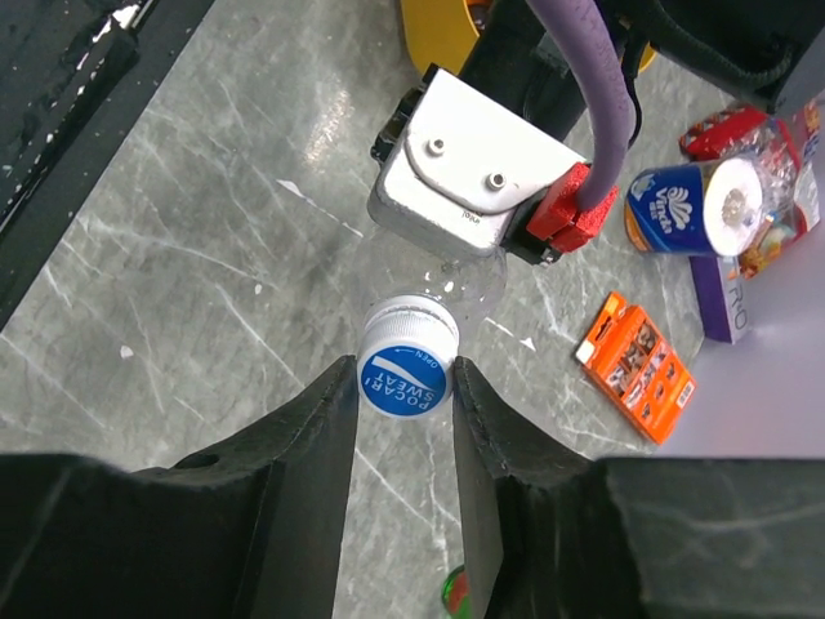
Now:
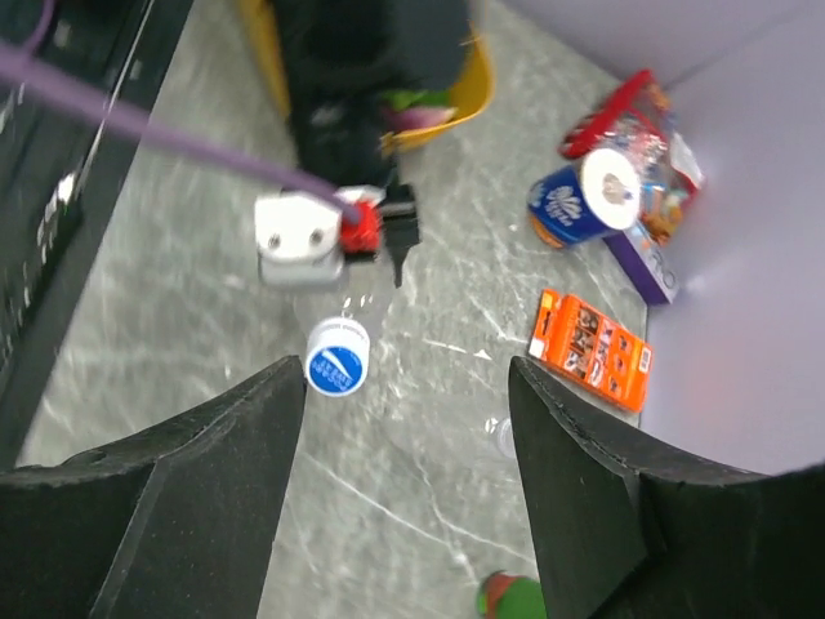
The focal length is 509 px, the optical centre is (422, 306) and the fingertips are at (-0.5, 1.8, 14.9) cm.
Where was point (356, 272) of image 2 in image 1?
[509, 263]
